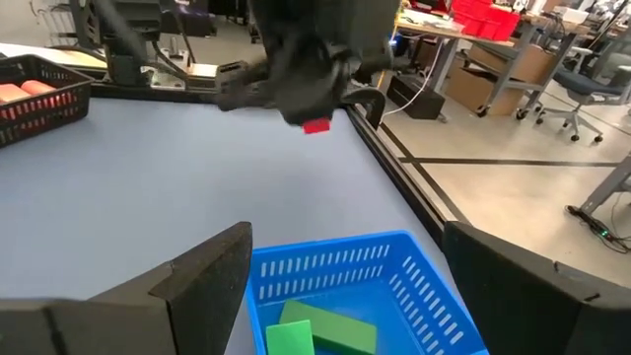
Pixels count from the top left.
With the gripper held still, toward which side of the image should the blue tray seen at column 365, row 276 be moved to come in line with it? left
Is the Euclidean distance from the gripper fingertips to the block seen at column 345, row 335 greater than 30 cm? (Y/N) N
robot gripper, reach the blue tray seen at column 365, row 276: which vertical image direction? down
